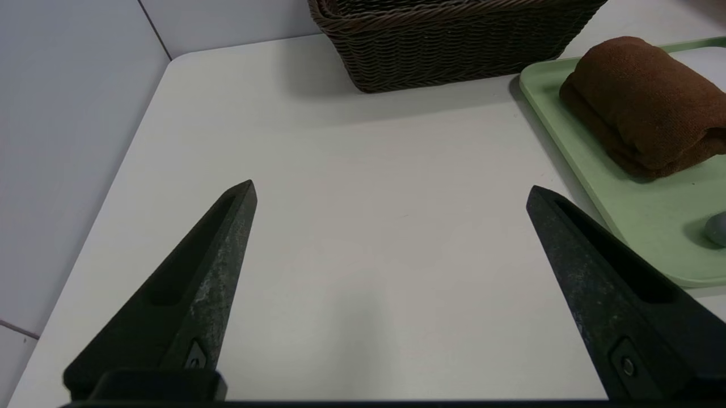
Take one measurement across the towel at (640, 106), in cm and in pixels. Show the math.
Real size ≈ 13.0 cm
Endpoints: (578, 62), (711, 157)
Size in pixels = √((711 − 578)² + (157 − 62)²) = 163 px
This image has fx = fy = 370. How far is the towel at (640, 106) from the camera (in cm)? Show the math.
Depth = focal length × real size / size in pixels = 370 × 13.0 / 163 = 29.5 cm
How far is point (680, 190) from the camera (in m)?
0.286
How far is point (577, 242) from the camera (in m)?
0.091
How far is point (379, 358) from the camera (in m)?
0.234
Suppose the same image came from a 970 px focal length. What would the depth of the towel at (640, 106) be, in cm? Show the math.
Depth = focal length × real size / size in pixels = 970 × 13.0 / 163 = 77.4 cm
